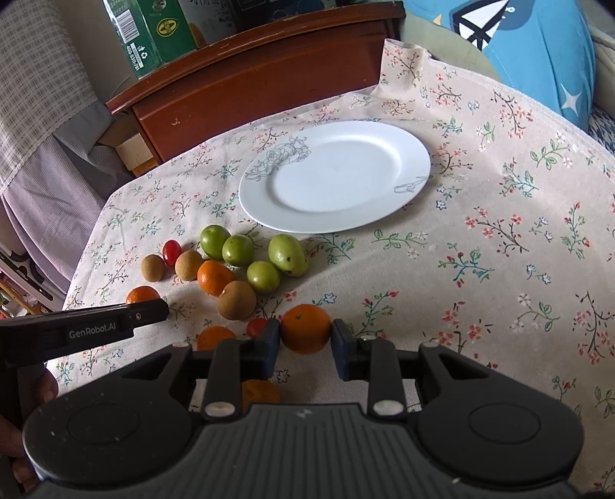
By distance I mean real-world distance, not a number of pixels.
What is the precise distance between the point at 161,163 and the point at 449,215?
0.478m

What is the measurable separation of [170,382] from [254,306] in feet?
0.474

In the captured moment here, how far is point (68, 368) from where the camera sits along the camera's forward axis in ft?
0.727

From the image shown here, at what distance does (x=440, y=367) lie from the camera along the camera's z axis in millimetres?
71

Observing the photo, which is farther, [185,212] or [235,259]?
[185,212]

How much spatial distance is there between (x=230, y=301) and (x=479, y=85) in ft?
1.035

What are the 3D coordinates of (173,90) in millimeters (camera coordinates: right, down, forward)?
(-204, -264, 363)

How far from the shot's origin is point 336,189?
27.6cm

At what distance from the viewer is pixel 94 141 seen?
0.498 metres

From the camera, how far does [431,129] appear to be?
12.15 inches

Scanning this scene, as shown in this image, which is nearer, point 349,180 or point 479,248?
point 479,248

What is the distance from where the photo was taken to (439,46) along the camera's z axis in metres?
0.260

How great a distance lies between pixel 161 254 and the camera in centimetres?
29.9

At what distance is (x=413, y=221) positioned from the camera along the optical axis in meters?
0.229

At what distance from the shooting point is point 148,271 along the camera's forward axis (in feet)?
0.851

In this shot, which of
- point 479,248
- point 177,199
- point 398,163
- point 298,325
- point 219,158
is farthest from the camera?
point 219,158

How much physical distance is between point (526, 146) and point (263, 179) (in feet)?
0.917

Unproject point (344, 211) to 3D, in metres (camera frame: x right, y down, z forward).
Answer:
(0.036, -0.040, 0.248)

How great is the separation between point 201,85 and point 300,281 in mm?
358

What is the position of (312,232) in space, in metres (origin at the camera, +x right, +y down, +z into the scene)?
(0.008, -0.021, 0.233)

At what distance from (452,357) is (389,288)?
121 mm

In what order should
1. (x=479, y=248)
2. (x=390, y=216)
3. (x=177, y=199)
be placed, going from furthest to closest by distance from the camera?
(x=177, y=199)
(x=390, y=216)
(x=479, y=248)
